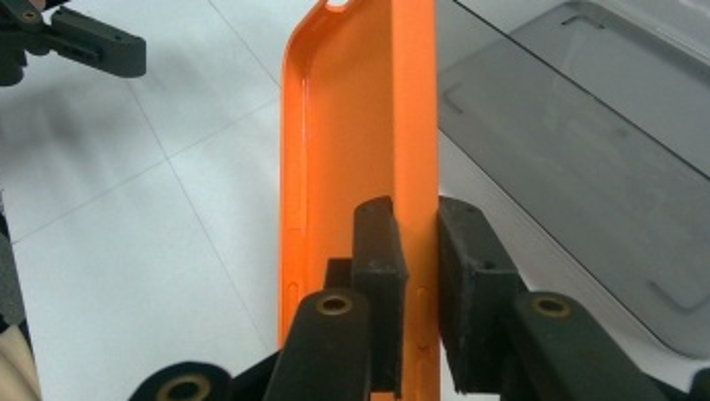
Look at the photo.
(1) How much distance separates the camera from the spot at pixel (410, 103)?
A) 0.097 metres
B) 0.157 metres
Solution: A
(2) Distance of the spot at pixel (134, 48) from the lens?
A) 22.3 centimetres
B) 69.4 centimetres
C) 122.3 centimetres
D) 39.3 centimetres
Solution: A
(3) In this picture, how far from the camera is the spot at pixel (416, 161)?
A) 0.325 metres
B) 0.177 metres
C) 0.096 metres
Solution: C
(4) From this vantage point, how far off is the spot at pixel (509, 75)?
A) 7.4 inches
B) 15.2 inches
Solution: A
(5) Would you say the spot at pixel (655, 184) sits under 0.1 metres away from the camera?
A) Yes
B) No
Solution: B
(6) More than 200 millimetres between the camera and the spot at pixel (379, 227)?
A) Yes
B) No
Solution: B
